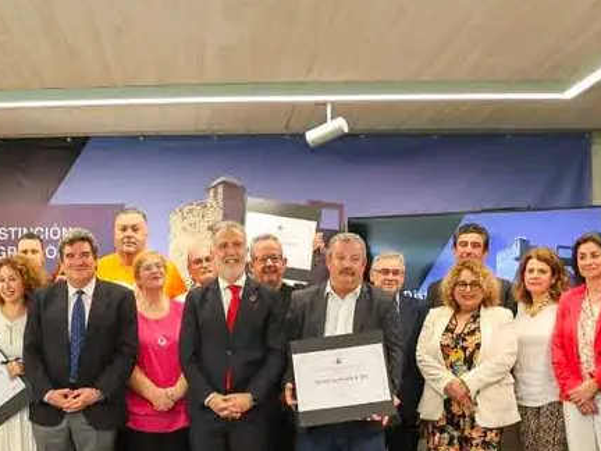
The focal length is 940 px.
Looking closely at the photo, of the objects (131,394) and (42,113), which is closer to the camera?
(131,394)

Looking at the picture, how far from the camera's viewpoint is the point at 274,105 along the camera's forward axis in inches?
241

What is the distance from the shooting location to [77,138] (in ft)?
22.5

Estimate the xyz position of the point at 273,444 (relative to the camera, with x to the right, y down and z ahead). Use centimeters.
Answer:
(-12, 99, 424)

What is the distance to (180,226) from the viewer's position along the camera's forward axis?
687 cm

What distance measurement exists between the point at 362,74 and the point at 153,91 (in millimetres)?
1230

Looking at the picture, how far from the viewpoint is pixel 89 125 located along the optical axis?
6.52 meters

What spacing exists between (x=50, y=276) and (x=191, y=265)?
1826 millimetres

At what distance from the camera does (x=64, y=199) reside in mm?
6812

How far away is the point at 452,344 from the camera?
4534 mm

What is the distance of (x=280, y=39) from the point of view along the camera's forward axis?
16.5 ft

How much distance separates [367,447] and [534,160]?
12.1ft

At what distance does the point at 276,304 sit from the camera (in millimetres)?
4136

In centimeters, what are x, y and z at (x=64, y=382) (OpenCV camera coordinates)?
(-103, 68, 400)

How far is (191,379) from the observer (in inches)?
158

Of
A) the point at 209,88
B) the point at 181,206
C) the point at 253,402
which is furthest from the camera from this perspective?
the point at 181,206

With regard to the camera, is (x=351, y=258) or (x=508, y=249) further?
(x=508, y=249)

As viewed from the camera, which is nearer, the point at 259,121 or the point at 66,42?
the point at 66,42

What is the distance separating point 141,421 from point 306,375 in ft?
2.60

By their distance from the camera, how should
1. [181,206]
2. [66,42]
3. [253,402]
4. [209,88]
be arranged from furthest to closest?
[181,206] → [209,88] → [66,42] → [253,402]

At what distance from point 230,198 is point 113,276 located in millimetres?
1481

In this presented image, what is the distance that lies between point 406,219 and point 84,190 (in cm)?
230

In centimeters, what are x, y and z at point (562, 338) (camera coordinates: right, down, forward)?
(115, 52, 451)
